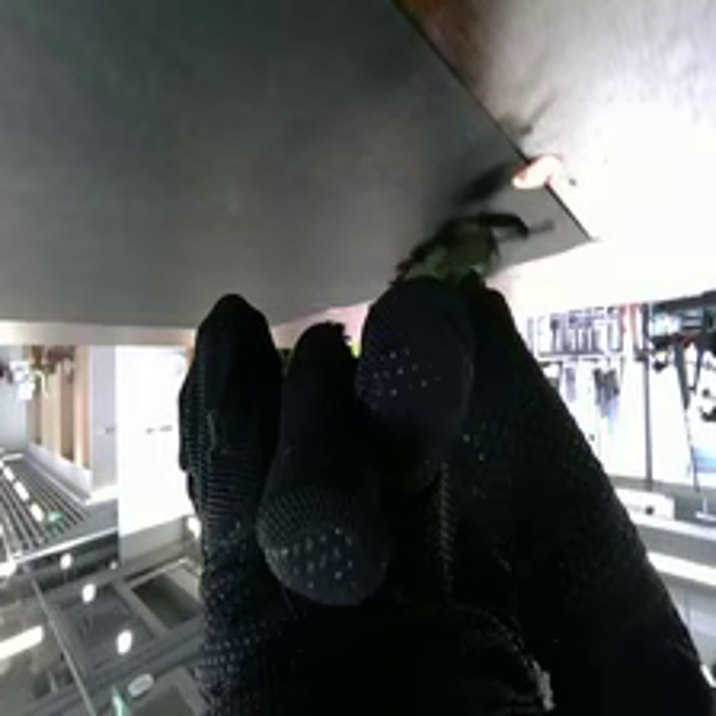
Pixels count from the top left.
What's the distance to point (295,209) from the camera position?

11.0 cm

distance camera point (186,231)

12.0 cm

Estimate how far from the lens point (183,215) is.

11.1 cm

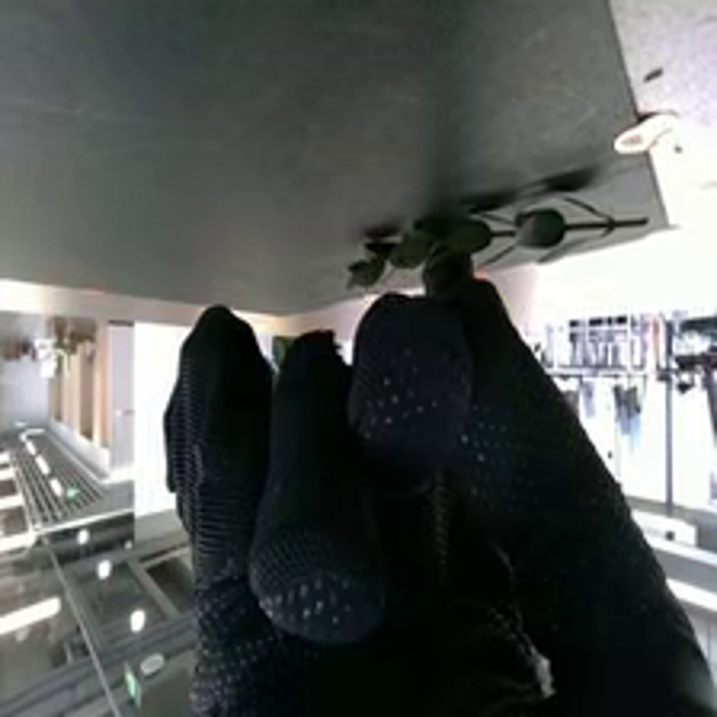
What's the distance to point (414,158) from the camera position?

9.9 cm

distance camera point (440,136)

9.0 cm

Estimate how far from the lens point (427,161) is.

9.9 cm

